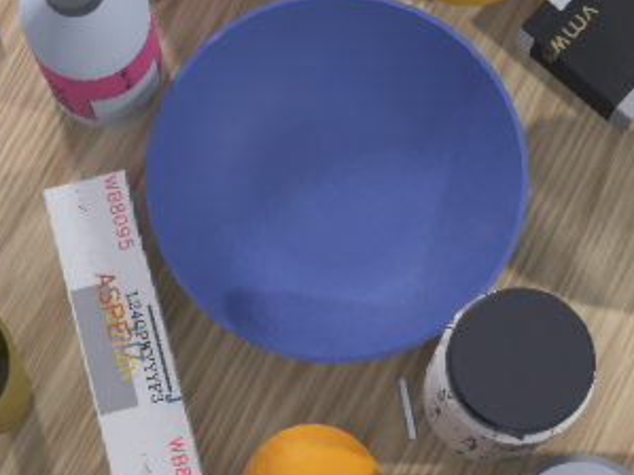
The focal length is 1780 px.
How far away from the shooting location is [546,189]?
3.039 ft

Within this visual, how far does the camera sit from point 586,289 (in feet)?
3.004

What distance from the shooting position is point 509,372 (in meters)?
0.775

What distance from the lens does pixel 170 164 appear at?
89.6 cm

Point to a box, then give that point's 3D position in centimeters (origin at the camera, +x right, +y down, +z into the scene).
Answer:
[130,361], at (-9.1, 6.1, 86.8)

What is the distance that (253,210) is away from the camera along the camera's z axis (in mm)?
919

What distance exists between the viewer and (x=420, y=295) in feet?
2.940

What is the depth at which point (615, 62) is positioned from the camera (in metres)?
0.911

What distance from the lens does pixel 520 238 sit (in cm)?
92.1

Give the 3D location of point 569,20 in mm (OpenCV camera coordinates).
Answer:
(127, -109, 916)
